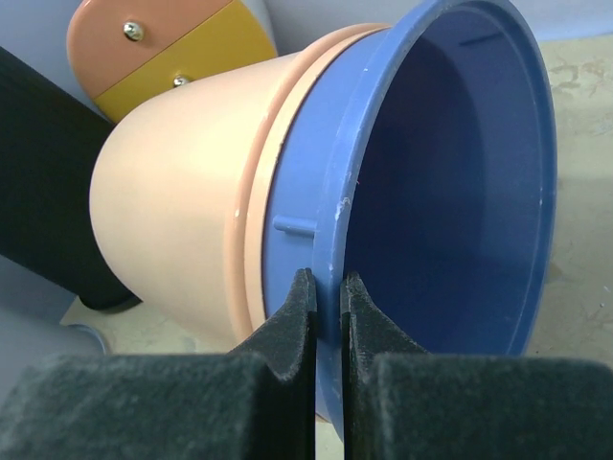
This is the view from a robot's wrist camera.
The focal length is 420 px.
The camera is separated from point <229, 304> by 17 centimeters.
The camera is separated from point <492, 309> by 24 centimeters.
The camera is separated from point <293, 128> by 16 centimeters.
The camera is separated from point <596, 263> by 29 centimeters.
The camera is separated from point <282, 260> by 15 centimeters.
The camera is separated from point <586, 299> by 28 centimeters.
